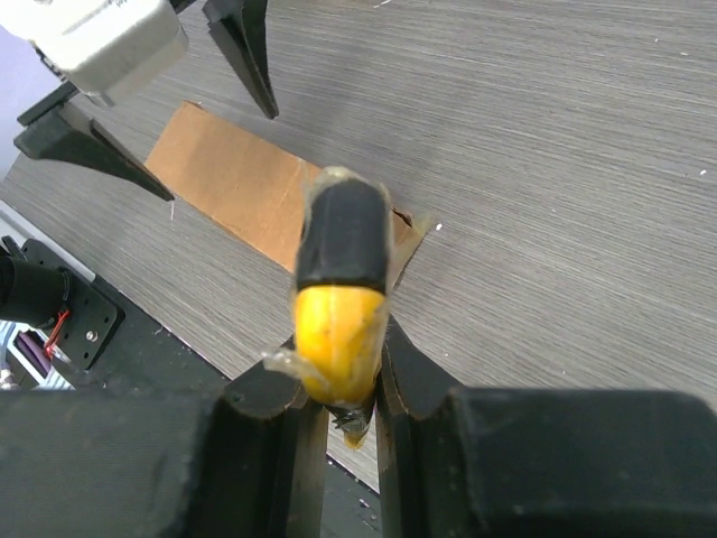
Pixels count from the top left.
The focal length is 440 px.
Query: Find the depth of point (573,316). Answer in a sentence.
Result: Along the camera's viewing axis, point (573,316) is 28.6 cm out.
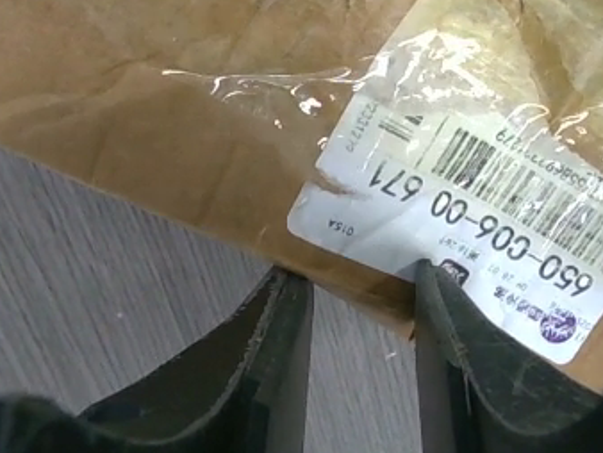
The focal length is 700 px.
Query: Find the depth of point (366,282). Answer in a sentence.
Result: Along the camera's viewing axis, point (366,282) is 14.2 cm out.
